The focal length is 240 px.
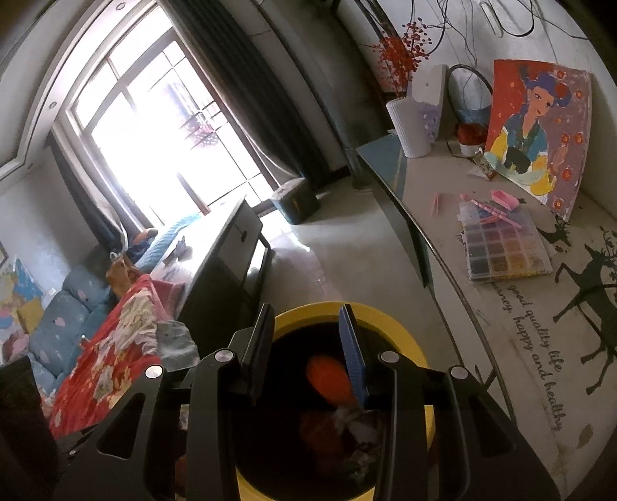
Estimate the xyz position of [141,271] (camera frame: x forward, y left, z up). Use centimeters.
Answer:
(100.9, 85.5, -9.7)

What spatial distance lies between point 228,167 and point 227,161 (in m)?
0.07

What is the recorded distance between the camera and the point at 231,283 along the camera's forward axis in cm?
107.6

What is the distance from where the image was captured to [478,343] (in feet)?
0.88

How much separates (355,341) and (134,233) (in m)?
3.01

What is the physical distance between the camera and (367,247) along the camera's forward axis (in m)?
1.17

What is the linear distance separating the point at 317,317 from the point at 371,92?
156.1 cm

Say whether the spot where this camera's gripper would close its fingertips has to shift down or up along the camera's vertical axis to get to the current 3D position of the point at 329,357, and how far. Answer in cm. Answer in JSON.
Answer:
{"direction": "down", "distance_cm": 11.5}

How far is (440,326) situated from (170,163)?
255.3 cm

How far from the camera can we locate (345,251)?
1236mm

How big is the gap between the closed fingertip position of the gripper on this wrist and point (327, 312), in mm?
167

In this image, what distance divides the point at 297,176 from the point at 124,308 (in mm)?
1564

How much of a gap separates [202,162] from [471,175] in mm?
2352

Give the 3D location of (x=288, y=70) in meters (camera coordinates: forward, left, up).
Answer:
(1.388, 0.136, 1.377)

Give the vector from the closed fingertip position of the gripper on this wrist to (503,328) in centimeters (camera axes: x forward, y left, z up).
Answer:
(8.2, -24.9, -5.9)

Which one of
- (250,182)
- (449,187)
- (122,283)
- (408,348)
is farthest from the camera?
(250,182)

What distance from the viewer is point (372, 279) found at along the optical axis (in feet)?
3.28

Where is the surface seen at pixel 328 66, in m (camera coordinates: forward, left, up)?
(1.129, -0.137, 1.157)

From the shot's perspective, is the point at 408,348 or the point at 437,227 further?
the point at 437,227

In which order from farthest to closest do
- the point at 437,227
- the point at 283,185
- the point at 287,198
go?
the point at 283,185 > the point at 287,198 > the point at 437,227

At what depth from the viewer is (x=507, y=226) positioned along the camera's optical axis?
11.00 inches

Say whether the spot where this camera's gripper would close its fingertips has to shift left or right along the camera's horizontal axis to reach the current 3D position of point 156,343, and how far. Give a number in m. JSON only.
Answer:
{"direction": "left", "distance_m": 0.277}

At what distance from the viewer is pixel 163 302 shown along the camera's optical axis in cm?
70.7

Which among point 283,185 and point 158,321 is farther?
point 283,185

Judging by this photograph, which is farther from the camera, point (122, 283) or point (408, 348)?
point (122, 283)

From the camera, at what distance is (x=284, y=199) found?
1630 millimetres

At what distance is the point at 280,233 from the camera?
1.78m
